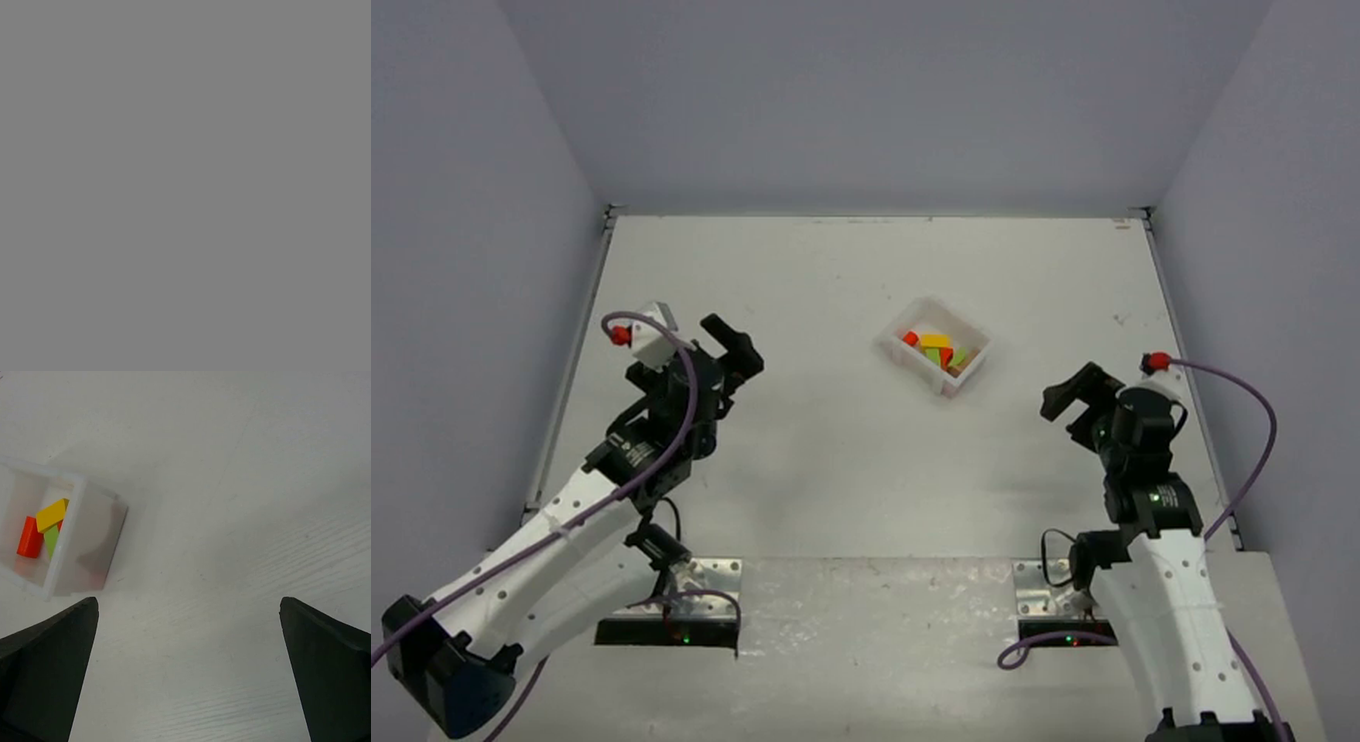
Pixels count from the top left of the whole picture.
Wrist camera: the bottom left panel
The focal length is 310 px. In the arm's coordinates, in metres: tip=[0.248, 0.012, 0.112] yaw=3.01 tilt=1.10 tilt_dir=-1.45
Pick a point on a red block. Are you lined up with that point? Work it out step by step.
Red block: pixel (28, 538)
Where the gripper would land if it went straight down: (256, 603)
Gap right in the picture ≈ -0.271 m
Gap up in the picture ≈ 0.080 m
Picture right, in the arm's axes = (cos(yaw), sin(yaw)) = (cos(3.01), sin(3.01)) = (-0.991, 0.131)
Picture up, in the arm's axes = (-sin(yaw), cos(yaw)) = (-0.131, -0.991)
Move = gap right * picture right + gap up * picture up = -0.271 * (-0.991, 0.131) + 0.080 * (-0.131, -0.991) = (0.258, -0.115) m
Goal = tip + move = (0.248, 0.012) + (0.258, -0.115) = (0.506, -0.103) m
Length of the move = sqrt(0.258^2 + (-0.115)^2) = 0.282 m
Lined up (within 0.02 m)? 0.282 >= 0.02, so no
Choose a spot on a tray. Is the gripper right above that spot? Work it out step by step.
Tray: pixel (87, 536)
Where the gripper would land if it went straight down: (256, 603)
Gap right in the picture ≈ -0.152 m
Gap up in the picture ≈ 0.065 m
Picture right, in the arm's axes = (cos(yaw), sin(yaw)) = (cos(3.01), sin(3.01)) = (-0.991, 0.131)
Picture up, in the arm's axes = (-sin(yaw), cos(yaw)) = (-0.131, -0.991)
Move = gap right * picture right + gap up * picture up = -0.152 * (-0.991, 0.131) + 0.065 * (-0.131, -0.991) = (0.142, -0.084) m
Goal = tip + move = (0.248, 0.012) + (0.142, -0.084) = (0.390, -0.072) m
Length of the move = sqrt(0.142^2 + (-0.084)^2) = 0.165 m
Lined up (within 0.02 m)? 0.165 >= 0.02, so no
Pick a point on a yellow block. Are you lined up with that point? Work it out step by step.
Yellow block: pixel (52, 513)
Where the gripper would land if it went straight down: (256, 603)
Gap right in the picture ≈ -0.224 m
Gap up in the picture ≈ 0.102 m
Picture right, in the arm's axes = (cos(yaw), sin(yaw)) = (cos(3.01), sin(3.01)) = (-0.991, 0.131)
Picture up, in the arm's axes = (-sin(yaw), cos(yaw)) = (-0.131, -0.991)
Move = gap right * picture right + gap up * picture up = -0.224 * (-0.991, 0.131) + 0.102 * (-0.131, -0.991) = (0.209, -0.130) m
Goal = tip + move = (0.248, 0.012) + (0.209, -0.130) = (0.457, -0.118) m
Length of the move = sqrt(0.209^2 + (-0.130)^2) = 0.246 m
Lined up (within 0.02 m)? 0.246 >= 0.02, so no
